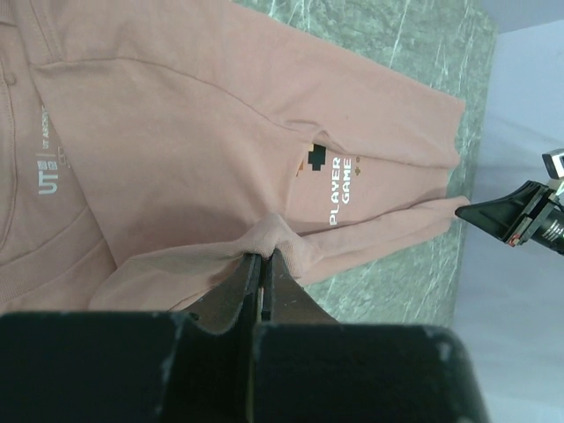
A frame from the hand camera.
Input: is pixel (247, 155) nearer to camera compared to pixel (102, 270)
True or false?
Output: false
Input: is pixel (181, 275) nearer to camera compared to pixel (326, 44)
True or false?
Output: true
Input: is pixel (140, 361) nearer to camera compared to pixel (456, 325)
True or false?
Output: true
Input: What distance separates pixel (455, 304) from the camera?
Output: about 74.2 cm
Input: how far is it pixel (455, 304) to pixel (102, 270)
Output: about 72.7 cm
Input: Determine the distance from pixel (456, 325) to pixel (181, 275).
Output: about 76.2 cm
